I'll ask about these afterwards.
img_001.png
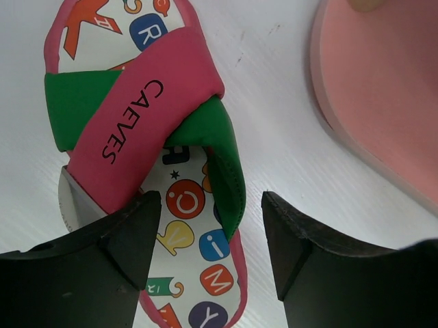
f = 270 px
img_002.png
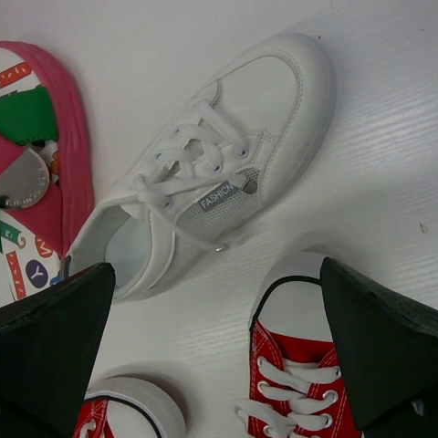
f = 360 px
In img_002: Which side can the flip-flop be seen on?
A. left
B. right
A

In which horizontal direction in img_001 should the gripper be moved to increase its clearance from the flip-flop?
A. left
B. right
B

